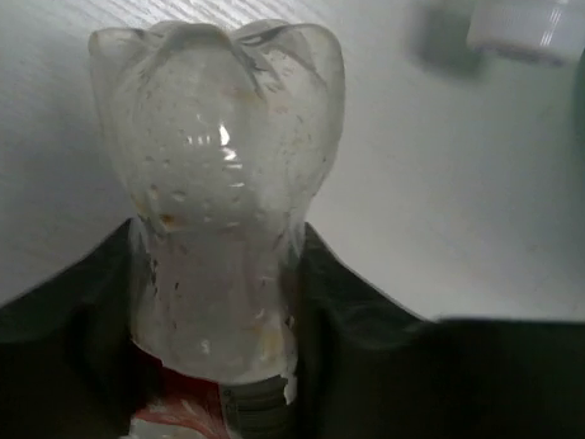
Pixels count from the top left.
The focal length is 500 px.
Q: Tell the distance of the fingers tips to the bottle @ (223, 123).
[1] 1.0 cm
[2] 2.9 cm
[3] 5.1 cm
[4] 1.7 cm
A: 3
